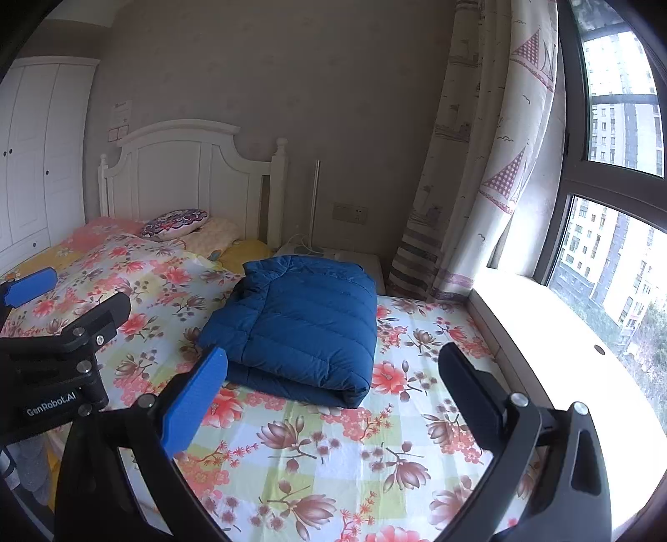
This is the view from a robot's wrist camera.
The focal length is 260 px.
Q1. Which one is less deep in the scene, the spot at pixel x=141, y=378 or the spot at pixel x=276, y=477?
A1. spot at pixel x=276, y=477

Q2. Which is farther from the spot the photo was taken from, the spot at pixel x=309, y=377 or the spot at pixel x=162, y=340?
A2. spot at pixel x=162, y=340

Q3. how far away is the spot at pixel x=340, y=443 from the camera in this shot
(in meters) Roughly is fine. Digits only.
A3. 0.29

